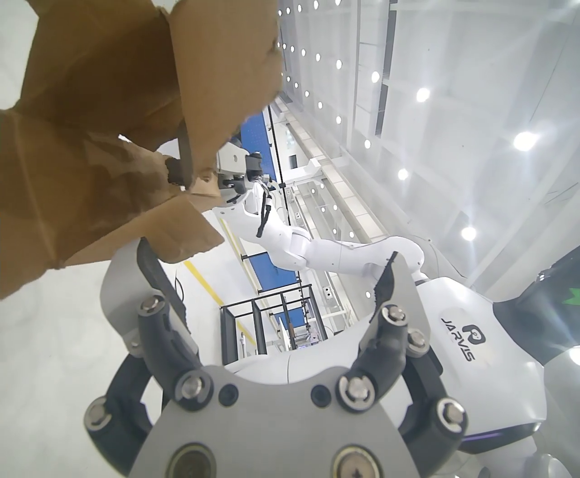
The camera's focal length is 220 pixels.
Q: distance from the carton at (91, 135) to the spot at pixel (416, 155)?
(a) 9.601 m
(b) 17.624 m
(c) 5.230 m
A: (c) 5.230 m
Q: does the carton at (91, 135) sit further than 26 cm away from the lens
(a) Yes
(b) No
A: (b) No
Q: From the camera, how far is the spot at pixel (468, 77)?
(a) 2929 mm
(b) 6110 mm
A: (a) 2929 mm
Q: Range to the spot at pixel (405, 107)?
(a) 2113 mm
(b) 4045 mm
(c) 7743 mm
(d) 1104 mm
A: (b) 4045 mm
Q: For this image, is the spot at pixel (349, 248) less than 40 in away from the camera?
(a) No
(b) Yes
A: (b) Yes
